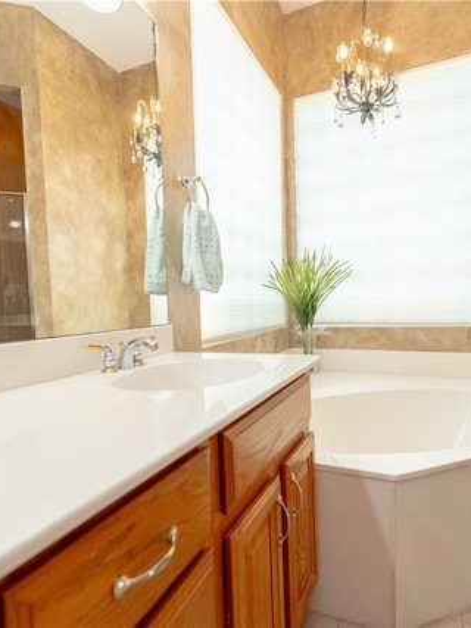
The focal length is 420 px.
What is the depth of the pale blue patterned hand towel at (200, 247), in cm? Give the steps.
Endpoints: (204, 205), (202, 291)
Actual size ≈ 34.1 cm
Apparent size = √((204 − 202)² + (291 − 205)²) = 86 px
Depth = focal length × actual size ÷ apparent size = 420 × 34.1 ÷ 86 = 166.5 cm
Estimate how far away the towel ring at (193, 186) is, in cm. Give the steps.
Endpoints: (188, 176), (208, 210)
Actual size ≈ 16.3 cm
Apparent size = √((208 − 188)² + (210 − 176)²) = 39 px
Depth = focal length × actual size ÷ apparent size = 420 × 16.3 ÷ 39 = 175.5 cm
